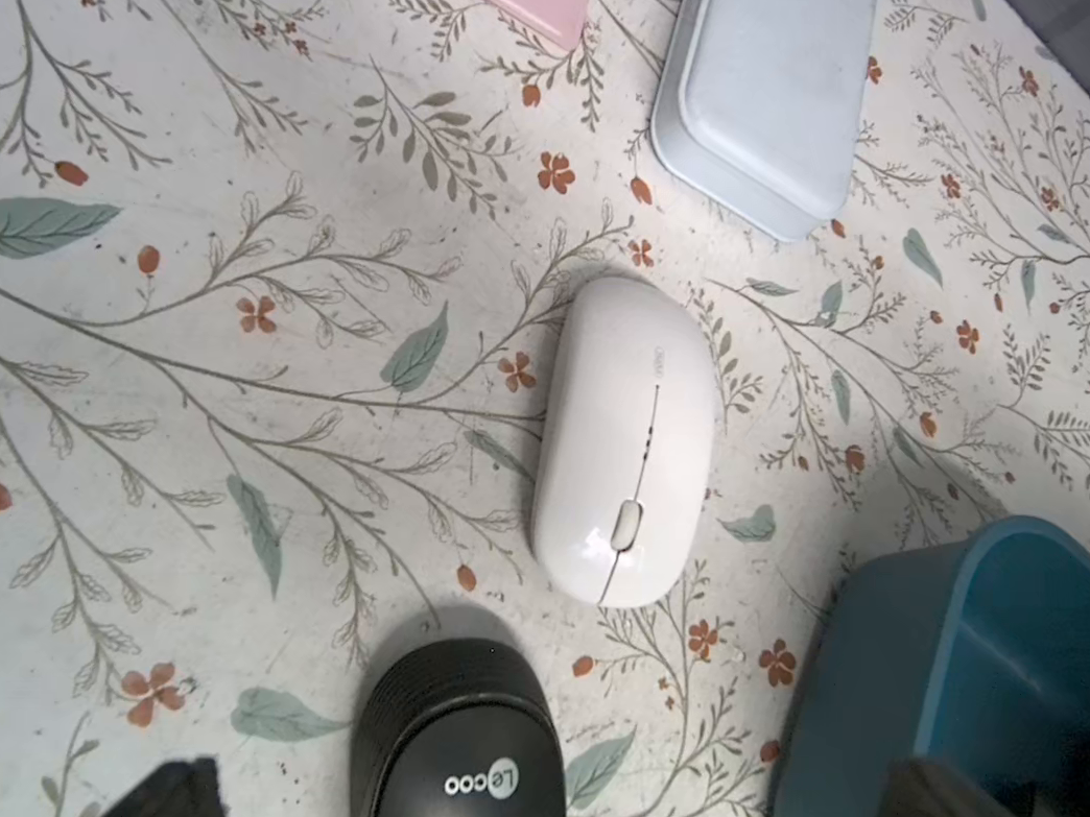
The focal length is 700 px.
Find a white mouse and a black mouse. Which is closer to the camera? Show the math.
White mouse: at (629, 438), depth: about 23.0 cm
Black mouse: at (454, 791), depth: about 18.4 cm
Depths: 18.4 < 23.0
Closer to the camera: black mouse
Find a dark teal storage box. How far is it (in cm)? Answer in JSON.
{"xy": [991, 651], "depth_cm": 31.4}
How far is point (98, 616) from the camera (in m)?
0.18
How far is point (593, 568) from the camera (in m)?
0.23
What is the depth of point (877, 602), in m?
0.26
